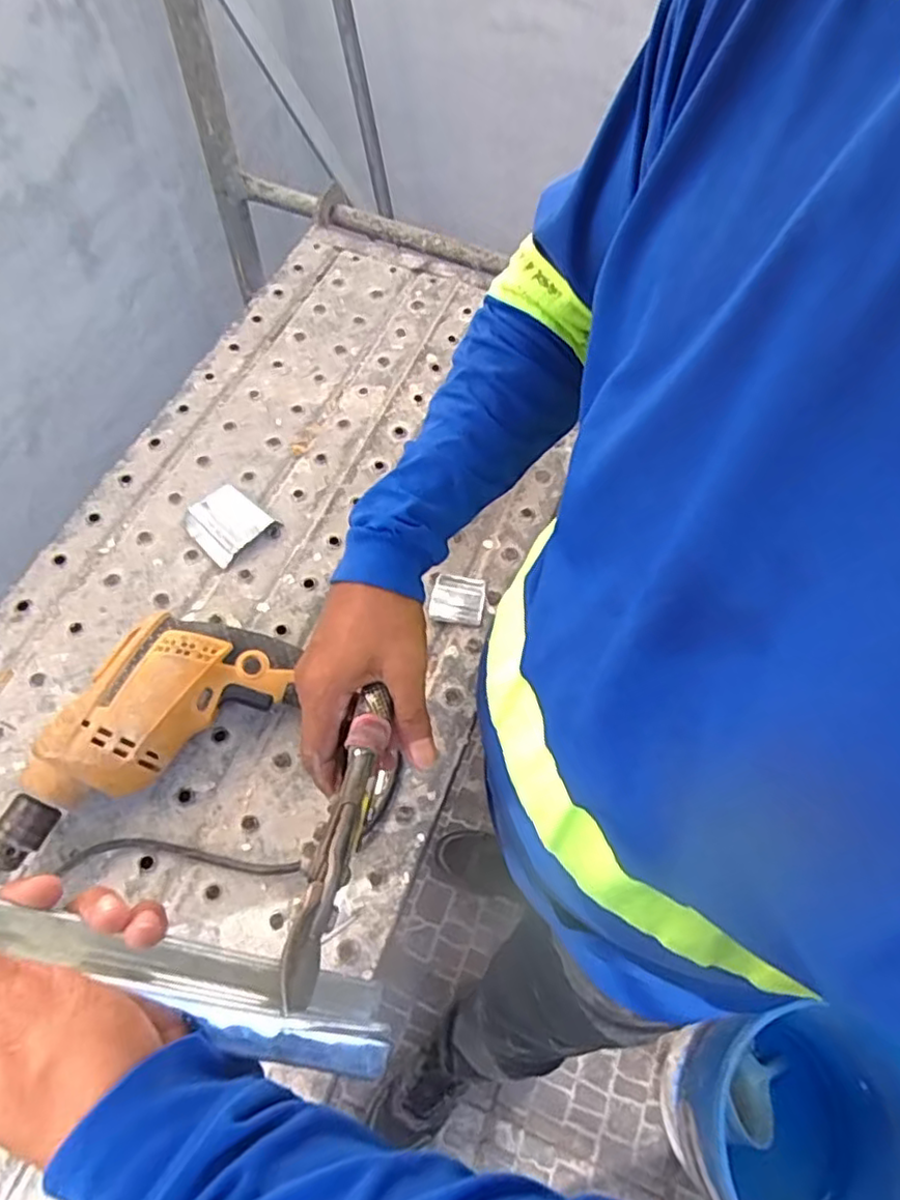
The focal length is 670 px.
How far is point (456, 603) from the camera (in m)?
0.59
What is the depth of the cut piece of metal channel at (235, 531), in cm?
60.6
